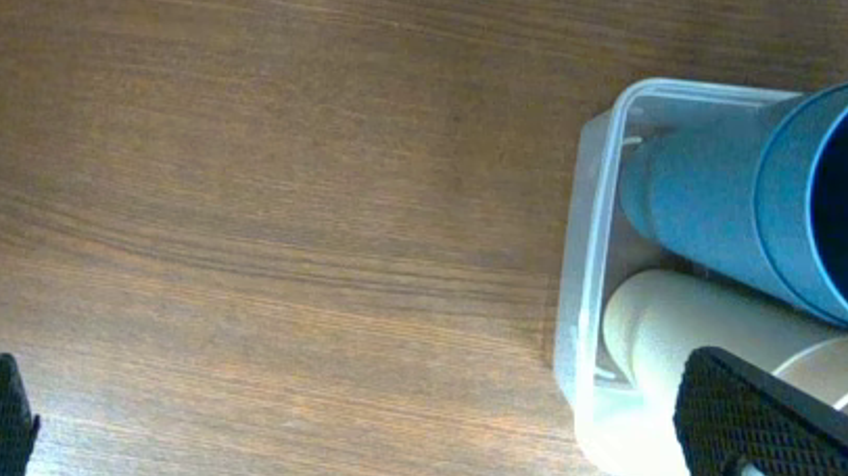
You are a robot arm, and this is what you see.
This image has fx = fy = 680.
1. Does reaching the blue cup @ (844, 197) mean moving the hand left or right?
right
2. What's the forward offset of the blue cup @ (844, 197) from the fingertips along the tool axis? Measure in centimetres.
17.4 cm
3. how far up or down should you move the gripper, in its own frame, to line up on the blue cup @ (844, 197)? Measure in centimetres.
down by 7.1 cm
